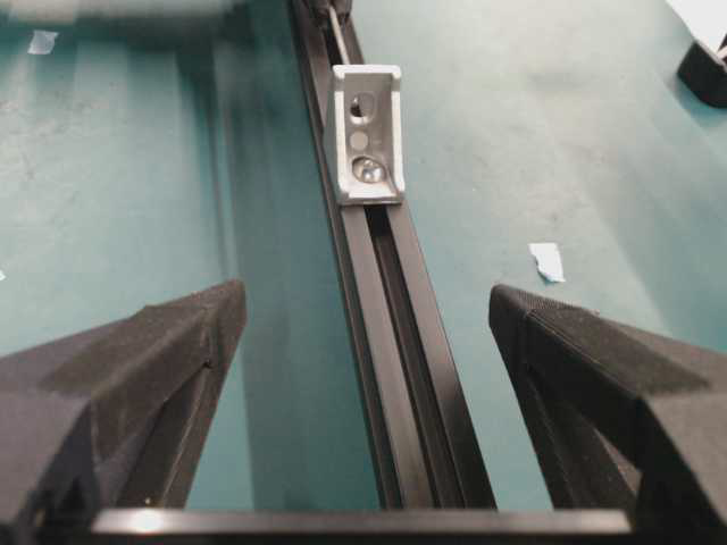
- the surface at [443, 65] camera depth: 32.3 cm
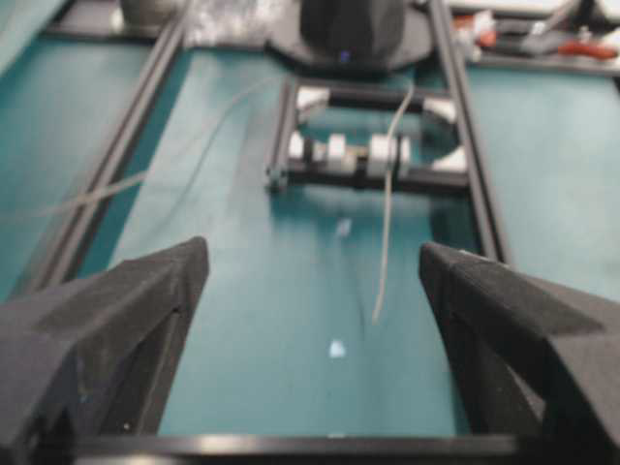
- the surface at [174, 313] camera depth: 14.8 cm
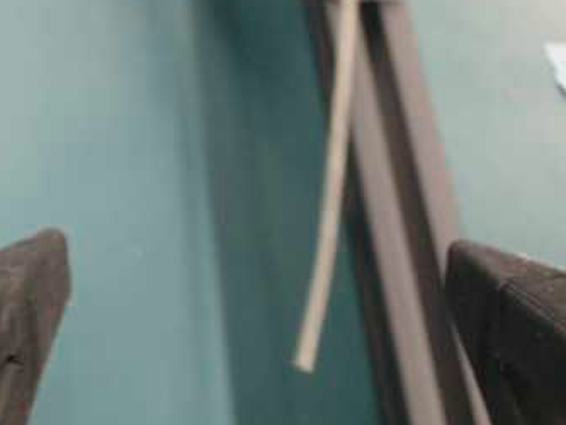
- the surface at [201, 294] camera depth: 24.8 cm
